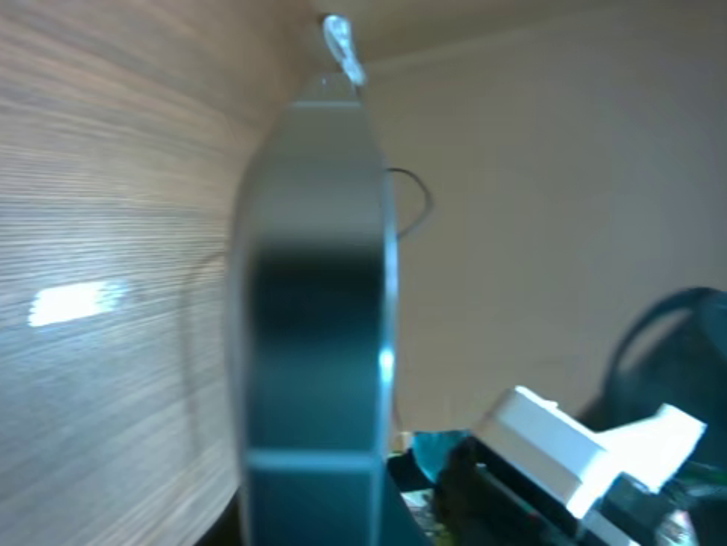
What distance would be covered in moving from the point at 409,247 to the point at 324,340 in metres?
0.97

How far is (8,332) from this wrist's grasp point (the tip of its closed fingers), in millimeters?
204

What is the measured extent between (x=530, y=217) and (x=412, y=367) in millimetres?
383

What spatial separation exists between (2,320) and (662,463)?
301 mm

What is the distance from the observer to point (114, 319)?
28.7 cm

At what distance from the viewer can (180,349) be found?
1.145 feet

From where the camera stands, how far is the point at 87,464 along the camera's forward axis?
25.6cm

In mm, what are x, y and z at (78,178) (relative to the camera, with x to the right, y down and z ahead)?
(-166, -55, 272)

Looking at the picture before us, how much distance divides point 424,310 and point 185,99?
72.6 cm

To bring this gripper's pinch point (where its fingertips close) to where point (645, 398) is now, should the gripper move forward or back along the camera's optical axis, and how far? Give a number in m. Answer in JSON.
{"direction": "forward", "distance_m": 0.132}

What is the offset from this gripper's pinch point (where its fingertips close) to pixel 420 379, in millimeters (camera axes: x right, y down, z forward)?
(126, 191, 954)

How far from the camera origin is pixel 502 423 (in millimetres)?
172

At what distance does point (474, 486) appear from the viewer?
0.21 meters

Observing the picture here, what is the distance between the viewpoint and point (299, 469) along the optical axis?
0.06 metres

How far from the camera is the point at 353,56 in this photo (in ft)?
2.95

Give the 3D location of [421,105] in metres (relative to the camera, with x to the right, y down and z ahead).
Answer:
(0.113, -0.330, 0.979)

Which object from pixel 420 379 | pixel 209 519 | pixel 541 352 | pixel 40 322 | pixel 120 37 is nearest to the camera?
pixel 209 519

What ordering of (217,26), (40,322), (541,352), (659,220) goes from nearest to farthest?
(40,322), (217,26), (659,220), (541,352)

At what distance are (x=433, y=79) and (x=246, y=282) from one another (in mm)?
1001

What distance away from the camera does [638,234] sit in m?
0.91

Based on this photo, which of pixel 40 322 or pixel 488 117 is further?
pixel 488 117

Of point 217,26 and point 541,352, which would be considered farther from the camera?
point 541,352

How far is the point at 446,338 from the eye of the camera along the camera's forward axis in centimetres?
102.4

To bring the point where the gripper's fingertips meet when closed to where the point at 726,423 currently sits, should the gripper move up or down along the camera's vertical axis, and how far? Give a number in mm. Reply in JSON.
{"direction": "down", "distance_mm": 26}

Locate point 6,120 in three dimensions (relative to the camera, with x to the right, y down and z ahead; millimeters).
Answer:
(-180, -77, 231)

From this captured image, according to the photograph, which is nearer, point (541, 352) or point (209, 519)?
point (209, 519)

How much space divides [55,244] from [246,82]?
315 millimetres
